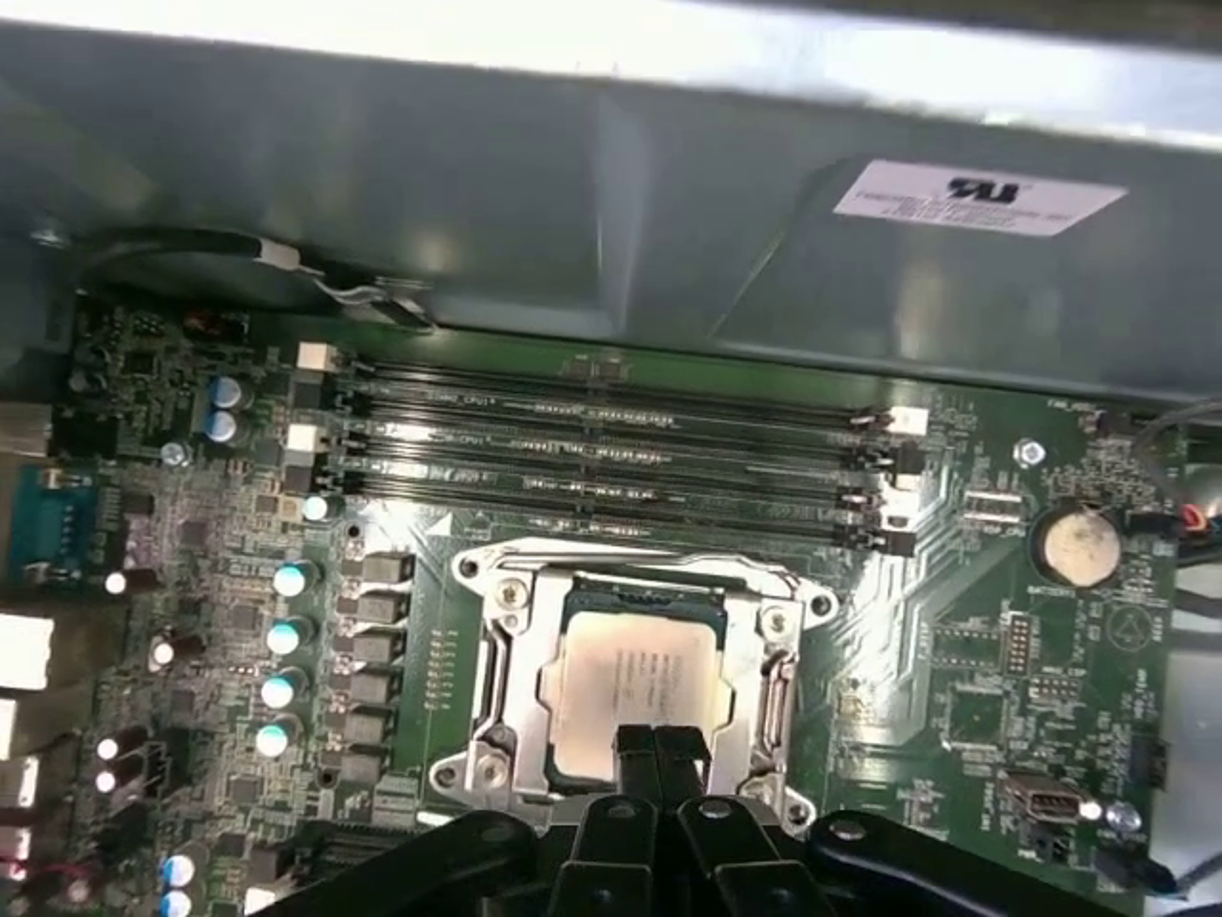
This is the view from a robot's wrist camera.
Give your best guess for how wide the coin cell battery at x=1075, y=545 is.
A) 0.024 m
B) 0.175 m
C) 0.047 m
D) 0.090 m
A) 0.024 m
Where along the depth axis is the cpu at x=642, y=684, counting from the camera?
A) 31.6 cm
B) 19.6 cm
B) 19.6 cm
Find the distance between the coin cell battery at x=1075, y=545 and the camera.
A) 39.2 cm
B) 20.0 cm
B) 20.0 cm
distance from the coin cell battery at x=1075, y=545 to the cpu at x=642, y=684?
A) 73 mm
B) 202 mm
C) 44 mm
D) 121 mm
D) 121 mm
